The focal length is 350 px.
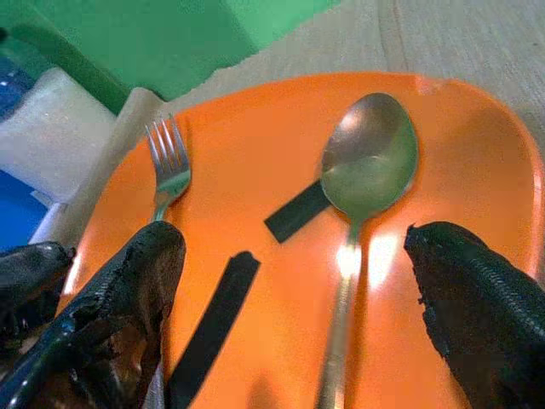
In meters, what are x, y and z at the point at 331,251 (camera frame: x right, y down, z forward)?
(0.027, 0.023, 0.157)

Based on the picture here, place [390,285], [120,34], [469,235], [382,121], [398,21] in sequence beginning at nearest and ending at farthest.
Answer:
[469,235]
[390,285]
[382,121]
[398,21]
[120,34]

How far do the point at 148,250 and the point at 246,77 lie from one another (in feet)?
0.873

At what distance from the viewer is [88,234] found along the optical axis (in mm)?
258

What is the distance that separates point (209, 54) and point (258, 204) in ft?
0.642

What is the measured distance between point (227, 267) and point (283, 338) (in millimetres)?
54

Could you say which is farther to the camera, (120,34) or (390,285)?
(120,34)

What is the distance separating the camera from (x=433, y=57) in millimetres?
200

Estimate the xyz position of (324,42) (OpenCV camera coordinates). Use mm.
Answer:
(42, -130, 279)

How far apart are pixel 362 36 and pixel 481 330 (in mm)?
239

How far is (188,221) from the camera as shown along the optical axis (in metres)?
0.222

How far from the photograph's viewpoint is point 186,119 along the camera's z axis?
0.286 m

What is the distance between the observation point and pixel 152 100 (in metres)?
0.372

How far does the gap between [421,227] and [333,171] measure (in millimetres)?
84

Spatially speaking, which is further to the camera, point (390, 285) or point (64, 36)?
point (64, 36)

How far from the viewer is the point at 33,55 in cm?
33.7

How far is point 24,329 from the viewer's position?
18.3 cm

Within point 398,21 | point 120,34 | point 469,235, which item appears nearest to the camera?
point 469,235

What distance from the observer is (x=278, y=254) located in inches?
6.83

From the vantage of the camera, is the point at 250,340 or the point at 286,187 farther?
the point at 286,187

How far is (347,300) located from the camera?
0.139m

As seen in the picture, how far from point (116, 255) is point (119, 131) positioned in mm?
316

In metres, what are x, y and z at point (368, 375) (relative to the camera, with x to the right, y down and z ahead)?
(0.034, 0.062, 0.122)
